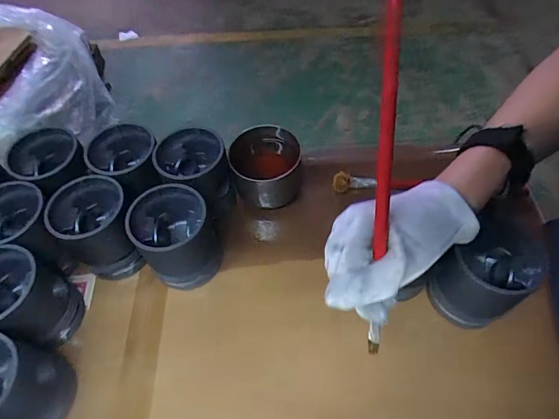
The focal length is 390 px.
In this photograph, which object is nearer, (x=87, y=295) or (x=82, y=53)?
(x=87, y=295)

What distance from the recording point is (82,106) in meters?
1.903

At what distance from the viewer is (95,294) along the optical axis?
20.17 inches

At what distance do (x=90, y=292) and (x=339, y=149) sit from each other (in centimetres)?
41.8

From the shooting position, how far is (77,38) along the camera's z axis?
2201 mm

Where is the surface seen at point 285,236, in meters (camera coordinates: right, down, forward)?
(0.009, 0.040, 0.561)

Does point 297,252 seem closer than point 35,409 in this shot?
No

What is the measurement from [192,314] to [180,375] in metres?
0.073

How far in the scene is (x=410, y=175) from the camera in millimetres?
616

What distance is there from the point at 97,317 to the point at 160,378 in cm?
12.3

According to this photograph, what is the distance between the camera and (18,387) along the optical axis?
0.378 meters

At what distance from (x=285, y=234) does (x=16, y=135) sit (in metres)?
1.496

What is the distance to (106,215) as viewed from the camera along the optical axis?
1.729 feet

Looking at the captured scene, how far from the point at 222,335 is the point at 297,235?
171mm

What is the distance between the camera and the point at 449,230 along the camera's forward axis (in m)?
0.291

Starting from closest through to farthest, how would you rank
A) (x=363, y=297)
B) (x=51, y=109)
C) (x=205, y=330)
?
1. (x=363, y=297)
2. (x=205, y=330)
3. (x=51, y=109)

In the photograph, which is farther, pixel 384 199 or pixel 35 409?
pixel 35 409

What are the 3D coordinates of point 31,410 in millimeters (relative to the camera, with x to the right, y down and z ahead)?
(-253, 205, 397)

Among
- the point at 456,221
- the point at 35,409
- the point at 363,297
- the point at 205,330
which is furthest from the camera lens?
the point at 205,330

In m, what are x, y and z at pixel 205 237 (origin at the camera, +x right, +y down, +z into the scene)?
(-0.097, 0.037, 0.511)

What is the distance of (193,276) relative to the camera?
0.501 meters

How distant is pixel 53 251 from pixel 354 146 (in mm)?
465

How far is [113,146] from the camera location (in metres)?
0.562
